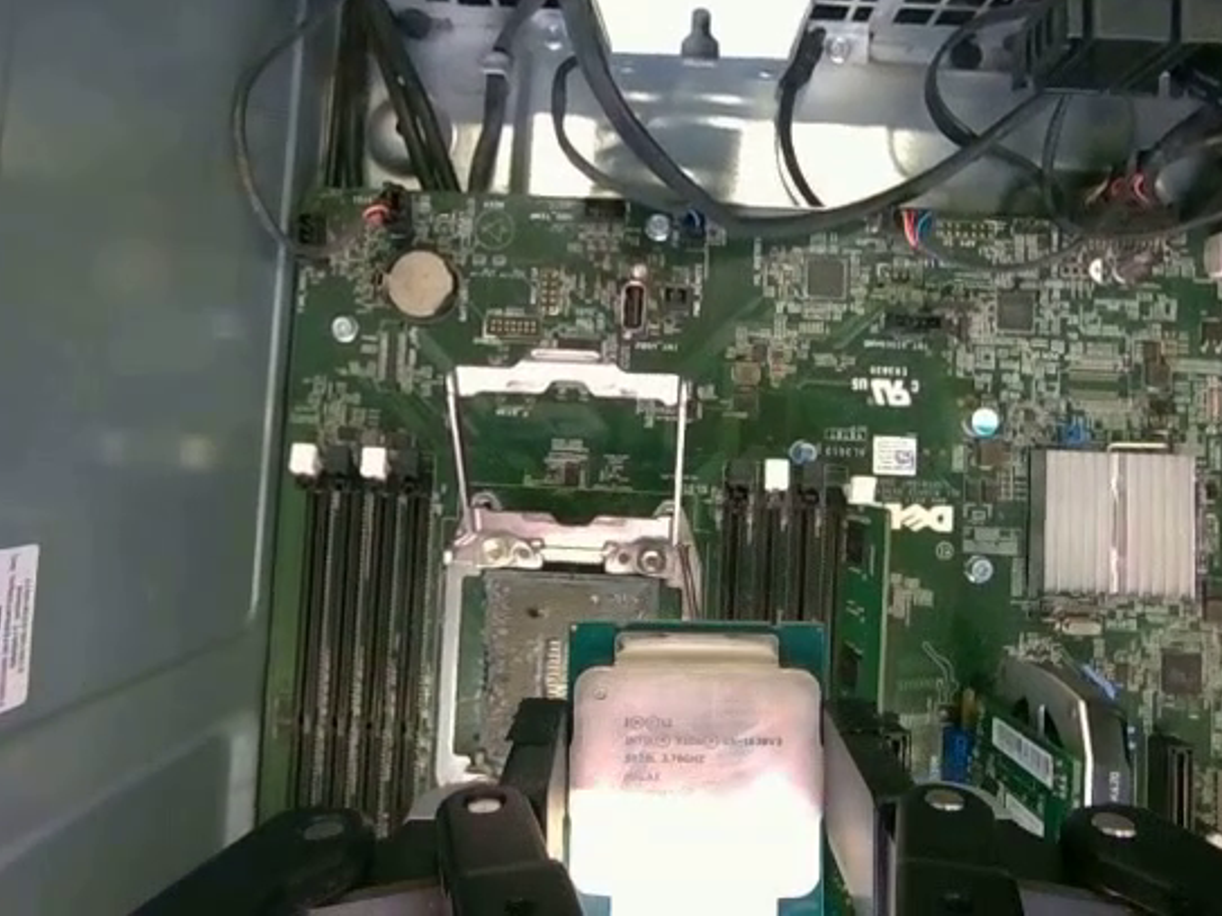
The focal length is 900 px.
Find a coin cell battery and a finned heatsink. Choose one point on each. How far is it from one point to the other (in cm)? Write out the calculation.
Coin cell battery: at (417, 280), depth ≈ 26.7 cm
Finned heatsink: at (1112, 525), depth ≈ 25.5 cm
Difference across the image ≈ 21.5 cm
Depth difference = 26.7 - 25.5 = 1.2 cm
Straight-line distance = √(difference across the image² + depth difference²) = √(21.5² + 1.2²) = 21.5 cm
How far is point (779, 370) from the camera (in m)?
0.270
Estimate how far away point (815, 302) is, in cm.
27.2
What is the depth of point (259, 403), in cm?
26.0
